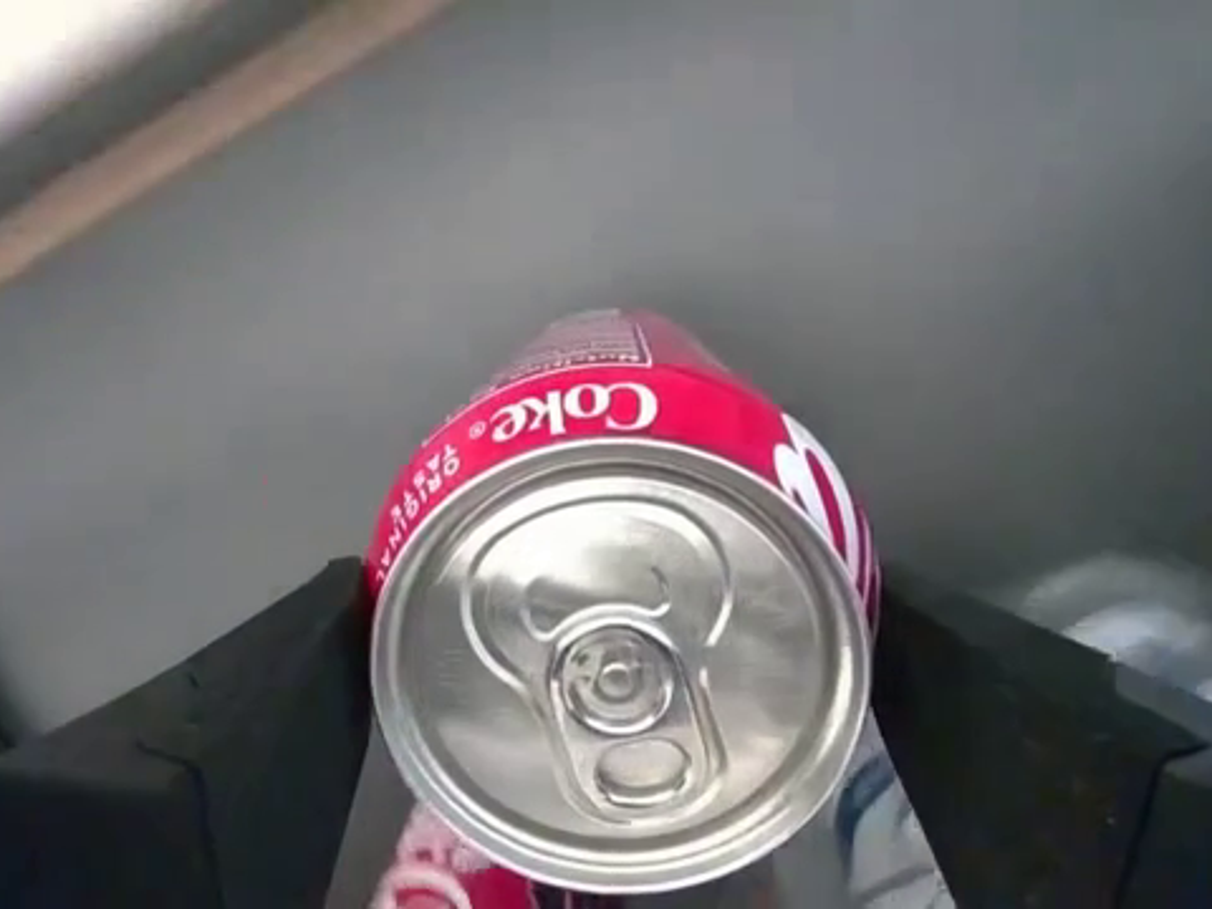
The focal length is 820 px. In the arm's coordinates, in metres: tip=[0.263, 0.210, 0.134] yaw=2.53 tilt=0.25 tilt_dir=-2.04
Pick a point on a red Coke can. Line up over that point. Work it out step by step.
Red Coke can: at (612, 662)
Where the gripper would land: (632, 607)
Offset right in the image ≈ -0.003 m
Offset up in the image ≈ -0.001 m
Image right, in the arm's axes = (cos(yaw), sin(yaw)) = (cos(2.53), sin(2.53)) = (-0.819, 0.574)
Image up, in the arm's axes = (-sin(yaw), cos(yaw)) = (-0.574, -0.819)
Move = offset right * image right + offset up * image up = -0.003 * (-0.819, 0.574) + (-0.001) * (-0.574, -0.819) = (0.003, -0.001) m
Target = tip + move = (0.263, 0.210) + (0.003, -0.001) = (0.266, 0.209) m
Length of the move = sqrt(0.003^2 + (-0.001)^2) = 0.003 m
Lined up before moving (within 0.02 m)? 0.003 < 0.02, so yes
